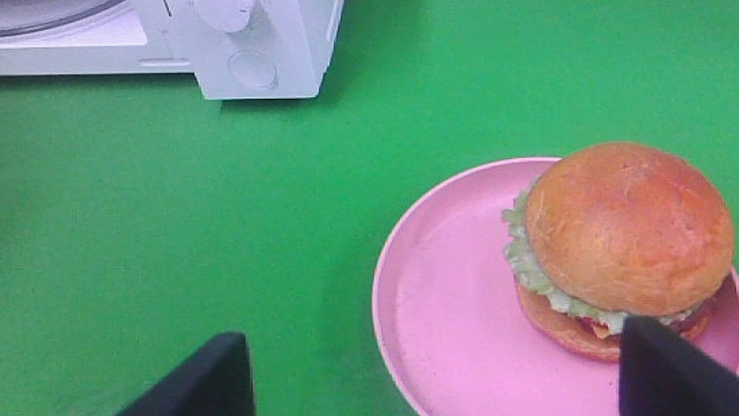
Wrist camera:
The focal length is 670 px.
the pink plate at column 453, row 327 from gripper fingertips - 11.4 inches
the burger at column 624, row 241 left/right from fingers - Right 4.0 inches
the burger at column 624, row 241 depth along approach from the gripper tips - 7.8 inches
